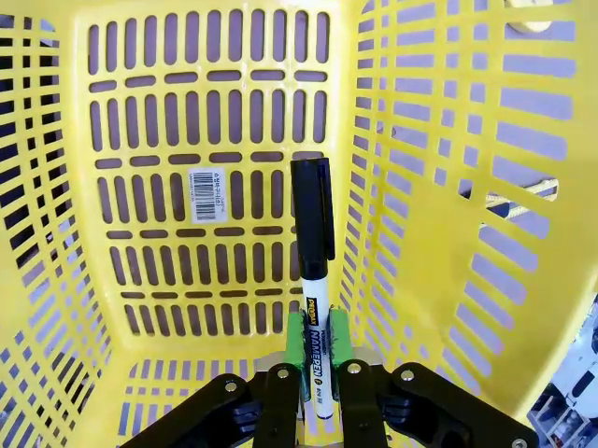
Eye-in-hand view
Which is nearer in depth, the white marker at <313, 271> or the spot at pixel <564, 177>?
the spot at pixel <564, 177>
Which is nearer in depth, the spot at pixel <345, 122> or the spot at pixel <550, 287>?
the spot at pixel <550, 287>
Which is nearer in depth, the spot at pixel <185, 91> or the spot at pixel <468, 29>?
the spot at pixel <468, 29>
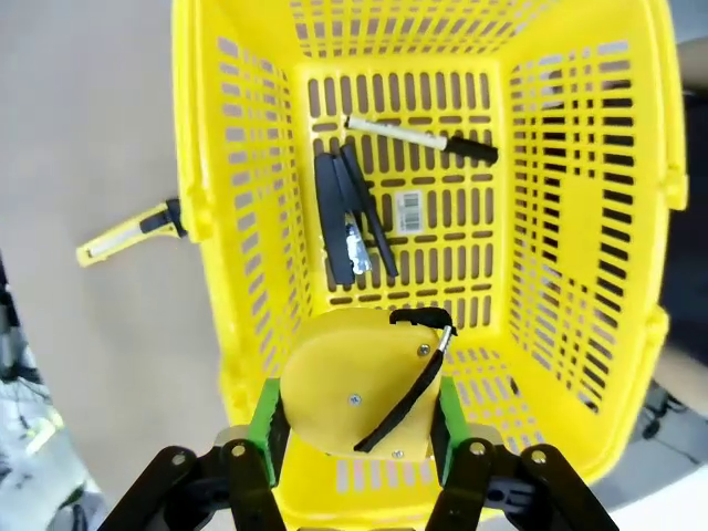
Which is nearer in depth, the black cap at <474, 148> or the small rounded yellow tape measure at <358, 388>?
the small rounded yellow tape measure
Which is nearer in depth, the black stapler at <353, 216> or the basket at <199, 167>?
the basket
Which is nearer in depth, the spot at pixel <419, 288> or the spot at pixel <582, 378>?
the spot at pixel <582, 378>
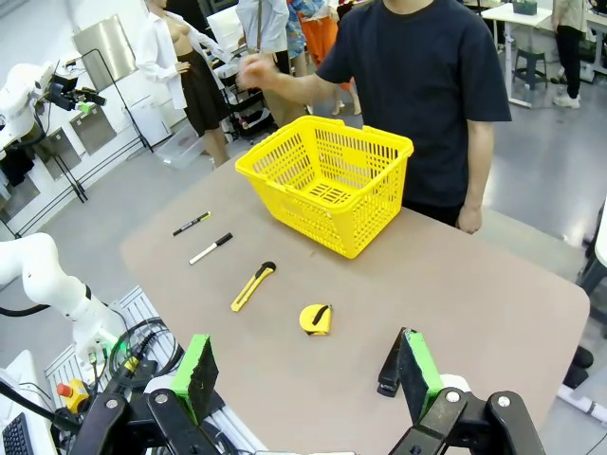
Which is nearer in depth, the tape measure at <317, 318> or the spot at pixel <79, 409>?
the tape measure at <317, 318>
Which is nearer in depth, the spot at pixel <333, 25> or the spot at pixel <88, 70>?
the spot at pixel <333, 25>
Which is nearer in depth, the spot at pixel <389, 89> or the spot at pixel <72, 169>?
the spot at pixel <389, 89>
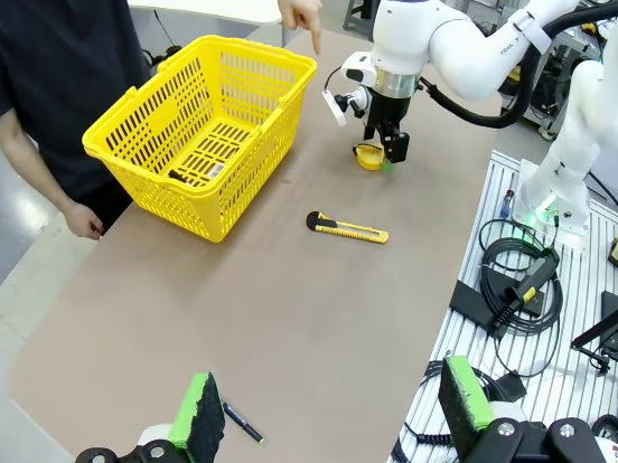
Which is nearer in depth, the spot at pixel <333, 341> or the spot at pixel <561, 68>?
the spot at pixel <333, 341>
Which is nearer in depth, the spot at pixel <493, 191> or the spot at pixel <402, 342>?
the spot at pixel <402, 342>
Which is nearer in depth, the spot at pixel <338, 295> or the spot at pixel <408, 396>?
the spot at pixel <408, 396>
